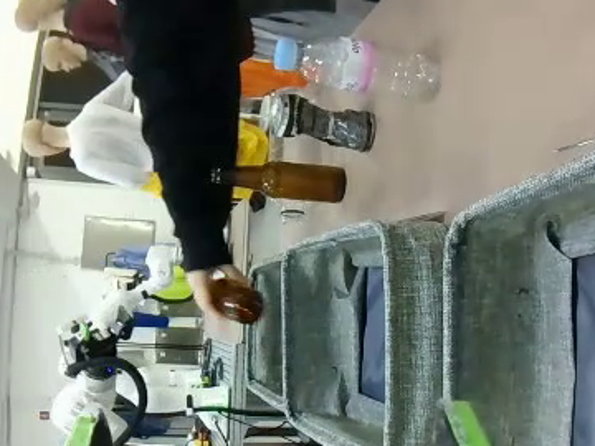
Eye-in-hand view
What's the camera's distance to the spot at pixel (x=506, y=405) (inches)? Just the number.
15.8
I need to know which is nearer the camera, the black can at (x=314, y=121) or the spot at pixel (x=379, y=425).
spot at pixel (x=379, y=425)
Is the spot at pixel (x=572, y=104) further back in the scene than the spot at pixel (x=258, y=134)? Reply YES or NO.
NO
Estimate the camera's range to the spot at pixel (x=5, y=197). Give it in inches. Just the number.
205.0
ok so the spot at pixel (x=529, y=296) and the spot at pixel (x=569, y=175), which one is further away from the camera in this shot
spot at pixel (x=529, y=296)
